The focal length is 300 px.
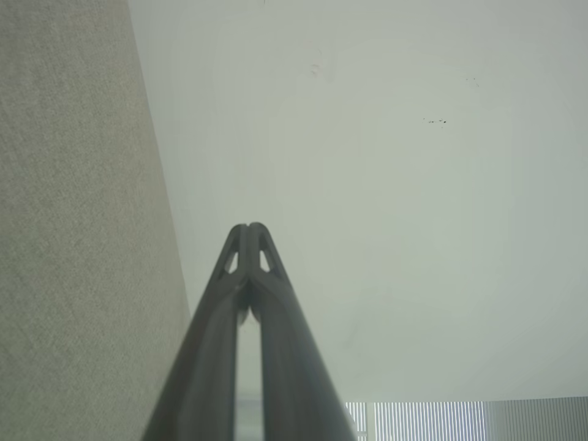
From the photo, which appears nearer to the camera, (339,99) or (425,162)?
(339,99)

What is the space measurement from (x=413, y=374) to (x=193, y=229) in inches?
33.36

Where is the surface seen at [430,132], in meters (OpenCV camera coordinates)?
(0.279, -0.182, 0.640)

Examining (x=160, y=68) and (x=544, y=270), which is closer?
(x=160, y=68)

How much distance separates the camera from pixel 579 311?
89.3cm

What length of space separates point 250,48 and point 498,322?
3.247 ft

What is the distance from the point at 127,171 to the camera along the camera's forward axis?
0.284 m

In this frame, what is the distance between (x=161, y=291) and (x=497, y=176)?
0.739 meters

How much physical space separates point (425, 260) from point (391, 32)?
57.1cm

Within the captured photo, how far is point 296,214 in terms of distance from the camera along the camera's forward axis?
2.383 ft

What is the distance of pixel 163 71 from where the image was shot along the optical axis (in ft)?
1.692

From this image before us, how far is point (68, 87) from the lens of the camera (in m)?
0.190

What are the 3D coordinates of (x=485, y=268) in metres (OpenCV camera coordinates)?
(0.530, 0.133, 0.885)

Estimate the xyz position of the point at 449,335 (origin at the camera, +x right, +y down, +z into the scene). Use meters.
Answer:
(0.461, 0.345, 0.946)

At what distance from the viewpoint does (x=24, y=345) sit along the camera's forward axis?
156 mm

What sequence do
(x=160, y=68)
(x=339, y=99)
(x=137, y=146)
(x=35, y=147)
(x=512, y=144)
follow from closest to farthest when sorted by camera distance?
(x=35, y=147) → (x=137, y=146) → (x=160, y=68) → (x=339, y=99) → (x=512, y=144)

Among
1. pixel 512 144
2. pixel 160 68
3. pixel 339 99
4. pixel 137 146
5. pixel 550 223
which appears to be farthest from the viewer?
pixel 550 223

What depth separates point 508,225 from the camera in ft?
2.625

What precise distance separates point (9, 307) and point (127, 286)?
13.8 centimetres

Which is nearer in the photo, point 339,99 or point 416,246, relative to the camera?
point 339,99

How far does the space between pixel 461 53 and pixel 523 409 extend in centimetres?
116.6

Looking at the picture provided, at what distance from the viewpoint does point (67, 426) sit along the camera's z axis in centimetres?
19.4

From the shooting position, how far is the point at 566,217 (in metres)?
0.797
